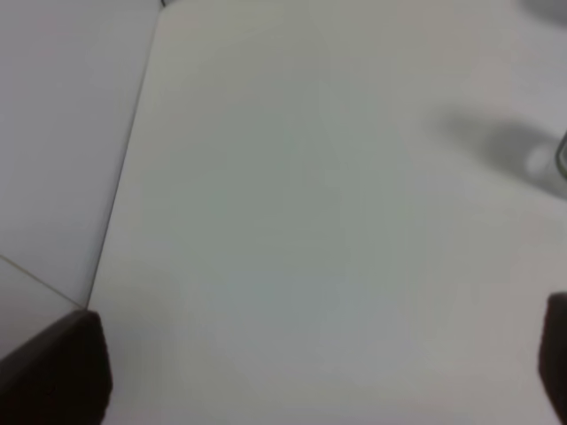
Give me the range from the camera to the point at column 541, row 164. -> Somewhere near 49.3 cm.
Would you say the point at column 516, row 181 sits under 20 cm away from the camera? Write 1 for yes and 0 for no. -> 0
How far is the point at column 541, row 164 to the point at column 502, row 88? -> Close to 9.9 cm.
